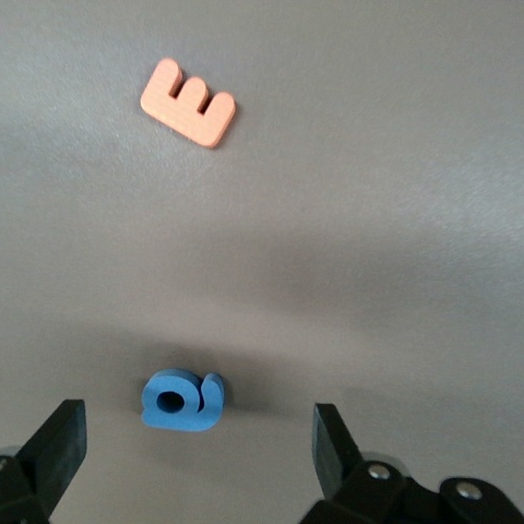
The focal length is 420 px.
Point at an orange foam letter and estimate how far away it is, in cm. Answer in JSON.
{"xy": [180, 114], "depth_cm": 15.3}
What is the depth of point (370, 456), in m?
0.178
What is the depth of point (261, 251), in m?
0.167
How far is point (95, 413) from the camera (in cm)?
18.5
